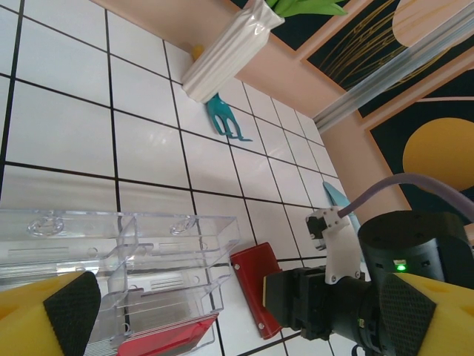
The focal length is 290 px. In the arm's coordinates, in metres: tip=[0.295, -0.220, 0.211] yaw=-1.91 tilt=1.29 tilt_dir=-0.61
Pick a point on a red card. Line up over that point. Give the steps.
Red card: pixel (167, 337)
Spot straight below the gripper: below the picture
Error right in the picture ≈ 0.069 m
Error up in the picture ≈ 0.022 m
Picture right, in the arm's axes = (cos(yaw), sin(yaw)) = (cos(-1.91), sin(-1.91)) = (-0.333, -0.943)
Picture up, in the arm's axes = (-sin(yaw), cos(yaw)) = (0.943, -0.333)
Move = error right · picture right + error up · picture up = 0.069 · (-0.333, -0.943) + 0.022 · (0.943, -0.333) = (-0.002, -0.072) m
Goal = tip + move = (0.295, -0.220) + (-0.002, -0.072) = (0.293, -0.292) m
Distance to move = √((-0.002)² + (-0.072)²) = 0.072 m
Lined up before the move (within 0.02 m)? 0.072 ≥ 0.02, so no
